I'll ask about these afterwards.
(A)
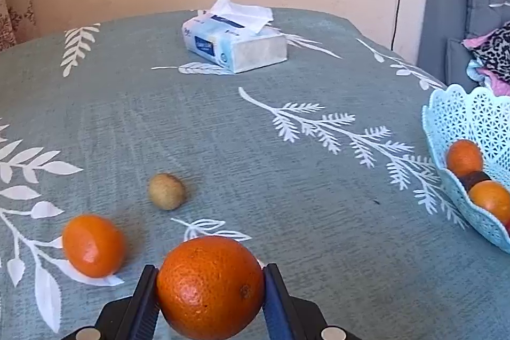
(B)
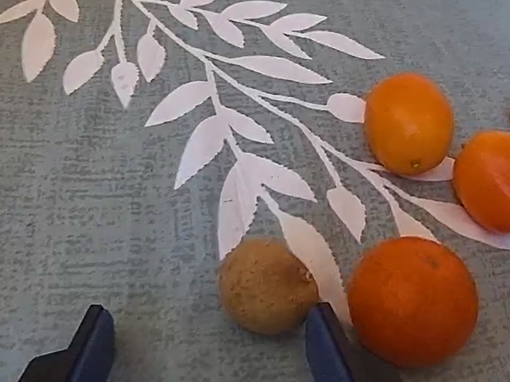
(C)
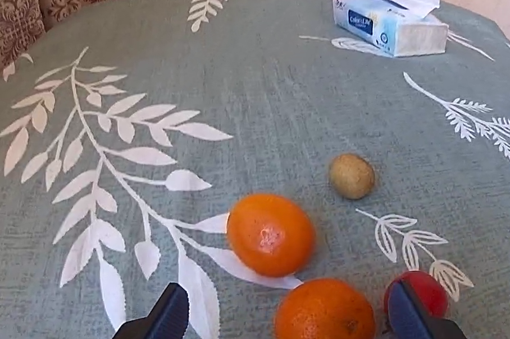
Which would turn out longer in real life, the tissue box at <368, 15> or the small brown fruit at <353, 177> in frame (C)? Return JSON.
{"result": "tissue box"}
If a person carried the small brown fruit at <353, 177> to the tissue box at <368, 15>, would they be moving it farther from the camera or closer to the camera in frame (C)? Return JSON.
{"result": "farther"}
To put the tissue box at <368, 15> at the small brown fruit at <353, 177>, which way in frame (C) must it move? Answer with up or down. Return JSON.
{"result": "down"}
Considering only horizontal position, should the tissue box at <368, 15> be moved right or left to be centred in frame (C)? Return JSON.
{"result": "left"}
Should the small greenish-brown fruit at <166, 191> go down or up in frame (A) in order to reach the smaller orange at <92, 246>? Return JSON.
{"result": "down"}
